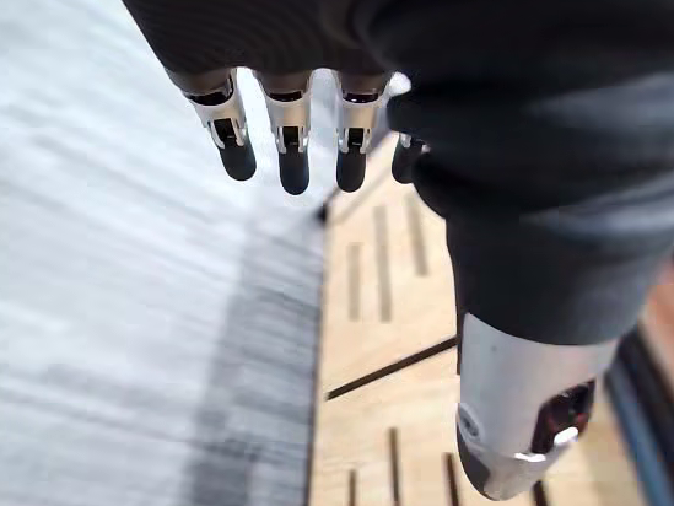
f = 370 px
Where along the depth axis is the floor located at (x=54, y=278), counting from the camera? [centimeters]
61.2 cm
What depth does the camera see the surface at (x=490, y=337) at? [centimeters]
7.5 cm
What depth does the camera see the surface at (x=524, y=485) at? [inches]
3.9 in
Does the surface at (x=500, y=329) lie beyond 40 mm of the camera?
yes
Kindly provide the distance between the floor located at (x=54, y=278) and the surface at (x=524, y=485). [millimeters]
731 mm
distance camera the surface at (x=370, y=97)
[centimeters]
13.0 cm
